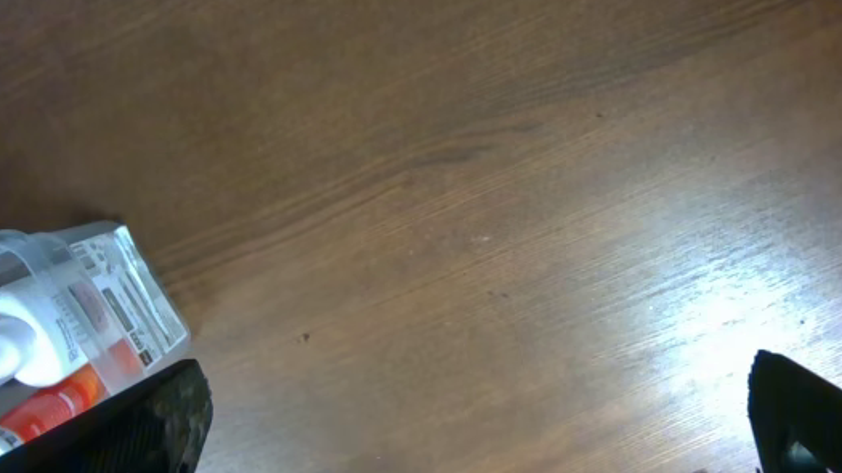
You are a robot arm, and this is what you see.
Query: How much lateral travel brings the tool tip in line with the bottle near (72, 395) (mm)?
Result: Estimate: 232 mm to the left.
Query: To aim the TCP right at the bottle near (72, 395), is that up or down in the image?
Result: It's down.
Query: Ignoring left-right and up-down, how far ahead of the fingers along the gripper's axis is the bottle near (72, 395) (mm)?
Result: About 158 mm, forward only.
